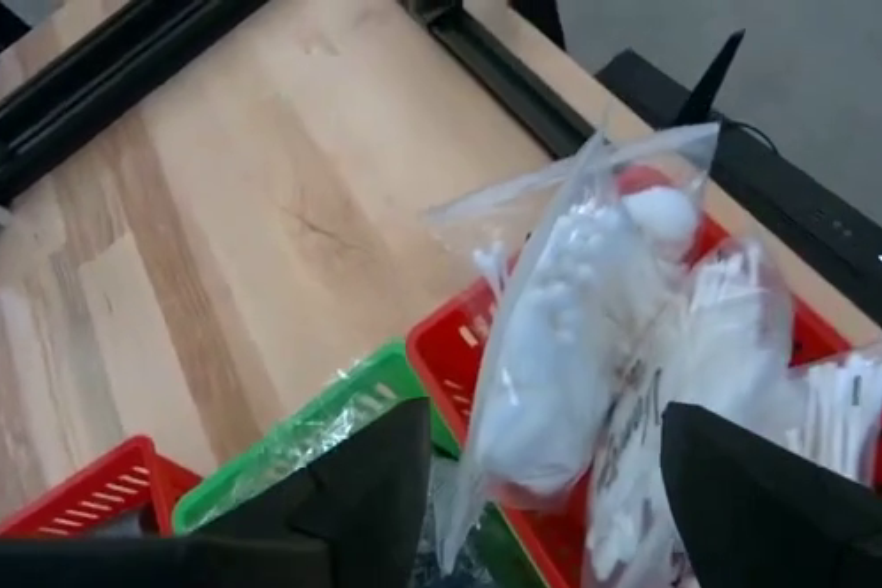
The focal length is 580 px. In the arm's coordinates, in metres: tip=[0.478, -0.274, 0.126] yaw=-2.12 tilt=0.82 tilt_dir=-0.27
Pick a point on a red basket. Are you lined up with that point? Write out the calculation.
Red basket: pixel (130, 480)
Spot straight below the gripper: (595, 475)
Error right in the image ≈ -0.200 m
Error up in the image ≈ 0.010 m
Image right, in the arm's axes = (cos(yaw), sin(yaw)) = (cos(-2.12), sin(-2.12)) = (-0.522, -0.853)
Image up, in the arm's axes = (-sin(yaw), cos(yaw)) = (0.853, -0.522)
Move = error right × image right + error up × image up = -0.200 × (-0.522, -0.853) + 0.010 × (0.853, -0.522) = (0.113, 0.165) m
Target = tip + move = (0.478, -0.274) + (0.113, 0.165) = (0.591, -0.109) m
Length of the move = √(0.113² + 0.165²) = 0.200 m
Lined up (within 0.02 m)? 0.200 ≥ 0.02, so no
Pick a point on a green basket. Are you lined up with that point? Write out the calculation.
Green basket: pixel (381, 379)
Spot straight below the gripper: (595, 475)
Error right in the image ≈ -0.075 m
Error up in the image ≈ 0.038 m
Image right, in the arm's axes = (cos(yaw), sin(yaw)) = (cos(-2.12), sin(-2.12)) = (-0.522, -0.853)
Image up, in the arm's axes = (-sin(yaw), cos(yaw)) = (0.853, -0.522)
Move = error right × image right + error up × image up = -0.075 × (-0.522, -0.853) + 0.038 × (0.853, -0.522) = (0.072, 0.044) m
Target = tip + move = (0.478, -0.274) + (0.072, 0.044) = (0.550, -0.230) m
Length of the move = √(0.072² + 0.044²) = 0.084 m
Lined up (within 0.02 m)? 0.084 ≥ 0.02, so no
